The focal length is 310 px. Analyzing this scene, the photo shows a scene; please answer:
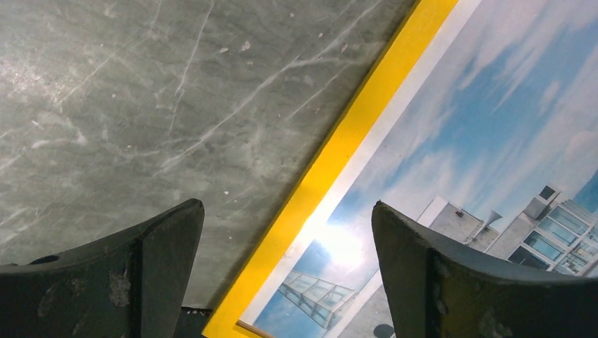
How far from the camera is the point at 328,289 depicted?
297 mm

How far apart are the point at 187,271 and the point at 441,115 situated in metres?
0.219

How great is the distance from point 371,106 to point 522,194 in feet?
0.600

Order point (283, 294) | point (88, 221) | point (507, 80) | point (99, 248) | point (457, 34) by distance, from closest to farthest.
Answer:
point (99, 248) → point (88, 221) → point (457, 34) → point (507, 80) → point (283, 294)

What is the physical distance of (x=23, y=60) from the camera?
14.1 centimetres

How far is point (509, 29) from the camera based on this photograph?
0.745ft

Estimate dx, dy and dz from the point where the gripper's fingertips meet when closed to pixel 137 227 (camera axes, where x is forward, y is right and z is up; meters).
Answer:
(-0.046, -0.049, -0.002)

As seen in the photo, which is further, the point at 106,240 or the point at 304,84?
the point at 304,84

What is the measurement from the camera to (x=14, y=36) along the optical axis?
136 mm

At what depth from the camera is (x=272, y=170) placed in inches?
9.03

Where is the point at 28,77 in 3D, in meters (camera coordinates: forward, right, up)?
(0.144, -0.129, 0.045)

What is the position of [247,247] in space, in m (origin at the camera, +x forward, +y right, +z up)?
(0.259, -0.043, -0.065)

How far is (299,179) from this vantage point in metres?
0.244

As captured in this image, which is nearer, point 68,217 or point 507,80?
point 68,217

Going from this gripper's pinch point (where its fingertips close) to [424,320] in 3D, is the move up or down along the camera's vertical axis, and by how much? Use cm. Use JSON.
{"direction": "down", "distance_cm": 2.5}

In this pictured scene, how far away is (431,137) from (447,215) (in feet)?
0.267

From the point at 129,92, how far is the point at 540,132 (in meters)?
0.321

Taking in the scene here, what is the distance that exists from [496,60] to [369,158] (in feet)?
0.407

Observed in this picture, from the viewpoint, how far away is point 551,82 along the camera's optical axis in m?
0.248

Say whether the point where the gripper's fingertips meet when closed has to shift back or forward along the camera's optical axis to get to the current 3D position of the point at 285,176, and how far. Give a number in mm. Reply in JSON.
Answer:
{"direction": "forward", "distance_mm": 88}

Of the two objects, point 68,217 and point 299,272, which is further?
point 299,272

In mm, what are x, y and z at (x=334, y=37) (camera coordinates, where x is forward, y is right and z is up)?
(197, 24, 87)

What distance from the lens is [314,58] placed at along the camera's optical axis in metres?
0.198

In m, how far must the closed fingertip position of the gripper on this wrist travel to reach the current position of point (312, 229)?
0.122

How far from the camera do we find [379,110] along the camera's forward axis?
0.758ft

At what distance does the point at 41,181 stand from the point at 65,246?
49 millimetres

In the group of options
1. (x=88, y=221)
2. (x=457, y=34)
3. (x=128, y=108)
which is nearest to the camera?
(x=128, y=108)
